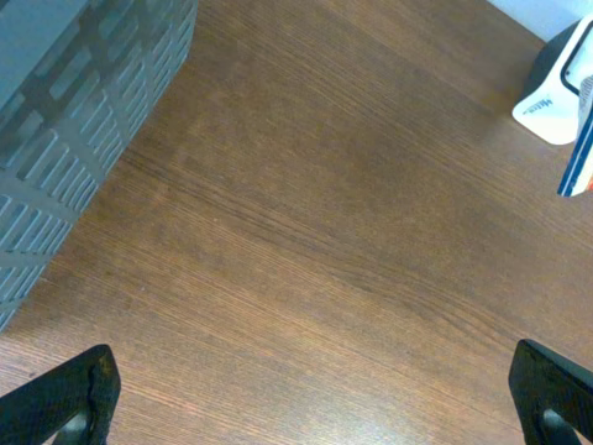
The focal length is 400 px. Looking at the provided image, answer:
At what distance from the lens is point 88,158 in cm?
26.6

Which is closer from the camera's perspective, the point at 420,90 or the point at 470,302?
the point at 470,302

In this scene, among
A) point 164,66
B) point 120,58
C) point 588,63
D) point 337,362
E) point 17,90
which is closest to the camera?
point 17,90

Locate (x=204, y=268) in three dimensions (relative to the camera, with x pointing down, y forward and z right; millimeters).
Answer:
(44, 388, -87)

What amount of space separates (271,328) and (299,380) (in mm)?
58

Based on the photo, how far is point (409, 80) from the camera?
475 mm

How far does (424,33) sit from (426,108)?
99 millimetres

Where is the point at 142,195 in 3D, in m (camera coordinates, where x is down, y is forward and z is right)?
(-0.025, 0.386, -0.144)

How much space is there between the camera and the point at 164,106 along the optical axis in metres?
0.403

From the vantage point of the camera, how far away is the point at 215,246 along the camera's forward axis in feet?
1.291

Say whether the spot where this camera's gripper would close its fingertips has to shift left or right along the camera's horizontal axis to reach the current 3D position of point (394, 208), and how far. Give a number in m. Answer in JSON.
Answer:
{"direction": "right", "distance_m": 0.106}

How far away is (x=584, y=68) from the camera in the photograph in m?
0.446

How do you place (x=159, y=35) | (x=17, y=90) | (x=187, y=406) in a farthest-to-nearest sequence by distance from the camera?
1. (x=187, y=406)
2. (x=159, y=35)
3. (x=17, y=90)

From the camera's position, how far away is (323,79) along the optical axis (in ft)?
1.471

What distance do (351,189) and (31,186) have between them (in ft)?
0.984

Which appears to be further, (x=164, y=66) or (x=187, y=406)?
(x=187, y=406)

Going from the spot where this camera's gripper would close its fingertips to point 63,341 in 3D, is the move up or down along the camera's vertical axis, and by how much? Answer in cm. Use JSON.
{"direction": "down", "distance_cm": 6.9}

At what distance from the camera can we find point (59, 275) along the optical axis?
1.181ft

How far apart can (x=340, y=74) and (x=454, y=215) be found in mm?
209

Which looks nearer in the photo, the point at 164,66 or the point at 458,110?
the point at 164,66

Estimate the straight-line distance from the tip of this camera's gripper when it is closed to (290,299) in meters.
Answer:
0.310

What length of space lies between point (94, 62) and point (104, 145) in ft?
0.328

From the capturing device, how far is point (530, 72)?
52.0cm

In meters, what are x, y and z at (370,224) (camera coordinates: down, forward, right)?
(0.002, 0.434, 0.081)

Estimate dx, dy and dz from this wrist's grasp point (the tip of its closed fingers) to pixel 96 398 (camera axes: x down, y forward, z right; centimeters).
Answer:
(0.4, -0.6, -4.8)

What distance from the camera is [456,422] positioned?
42.3cm

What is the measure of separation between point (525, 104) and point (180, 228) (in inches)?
16.85
